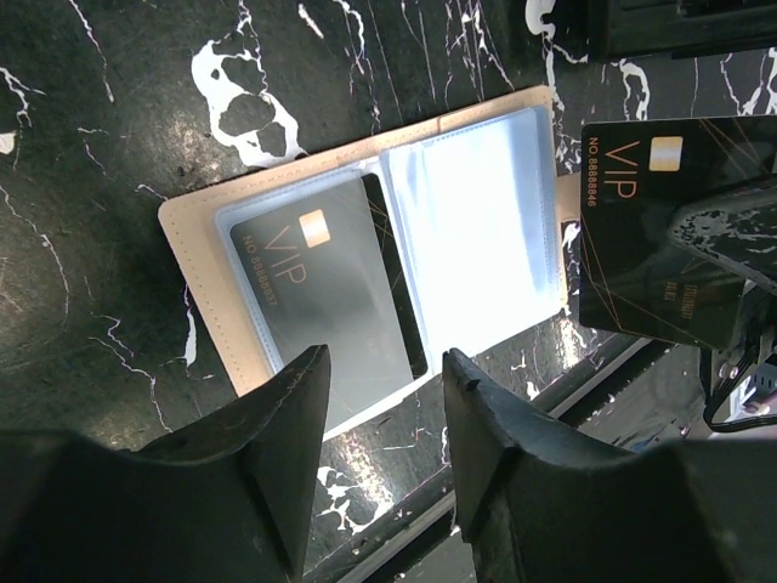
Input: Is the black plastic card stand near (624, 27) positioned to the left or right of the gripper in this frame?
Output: right
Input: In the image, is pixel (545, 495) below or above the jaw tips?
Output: below
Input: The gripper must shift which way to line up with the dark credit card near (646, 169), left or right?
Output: right
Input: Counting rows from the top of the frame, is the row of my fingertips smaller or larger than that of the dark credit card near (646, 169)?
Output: larger
